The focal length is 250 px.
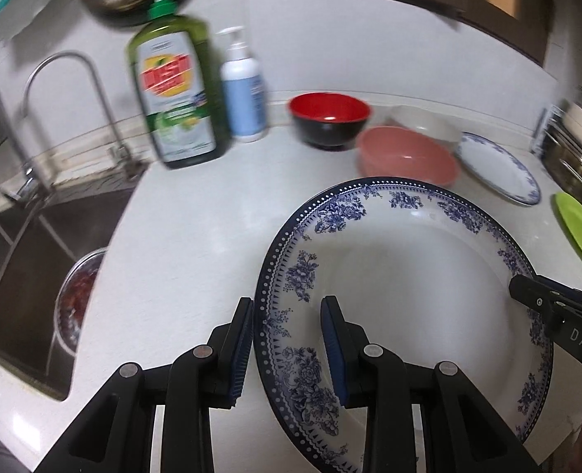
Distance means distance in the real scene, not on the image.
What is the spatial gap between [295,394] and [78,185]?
21.03 inches

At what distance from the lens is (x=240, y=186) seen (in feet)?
0.998

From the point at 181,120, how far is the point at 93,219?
0.293 m

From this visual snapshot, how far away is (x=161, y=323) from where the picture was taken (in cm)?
19.1

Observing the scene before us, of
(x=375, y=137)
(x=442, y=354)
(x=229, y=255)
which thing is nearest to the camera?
(x=442, y=354)

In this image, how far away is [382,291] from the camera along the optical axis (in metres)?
0.159

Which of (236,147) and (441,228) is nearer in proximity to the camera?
(441,228)

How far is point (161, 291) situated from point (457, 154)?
1.517ft

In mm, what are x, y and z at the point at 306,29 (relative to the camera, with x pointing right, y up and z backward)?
(25, 317, -294)

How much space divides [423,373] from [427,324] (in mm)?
94

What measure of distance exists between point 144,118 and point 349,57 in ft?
1.064

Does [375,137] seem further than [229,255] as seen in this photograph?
Yes

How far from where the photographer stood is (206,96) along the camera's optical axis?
27.5 cm

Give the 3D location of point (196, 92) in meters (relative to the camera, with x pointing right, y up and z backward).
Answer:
(-0.116, 0.179, -0.262)

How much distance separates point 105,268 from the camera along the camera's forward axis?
229mm

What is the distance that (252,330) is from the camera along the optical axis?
10.3 cm

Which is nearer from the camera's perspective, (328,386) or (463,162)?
(328,386)

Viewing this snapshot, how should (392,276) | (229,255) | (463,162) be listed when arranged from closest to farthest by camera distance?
(392,276), (229,255), (463,162)

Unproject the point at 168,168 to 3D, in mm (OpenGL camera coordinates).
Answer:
(-181, 101, -337)

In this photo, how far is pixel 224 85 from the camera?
29.9cm

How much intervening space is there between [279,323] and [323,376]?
0.032 m

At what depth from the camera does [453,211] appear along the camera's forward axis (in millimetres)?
177

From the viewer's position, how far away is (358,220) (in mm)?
169
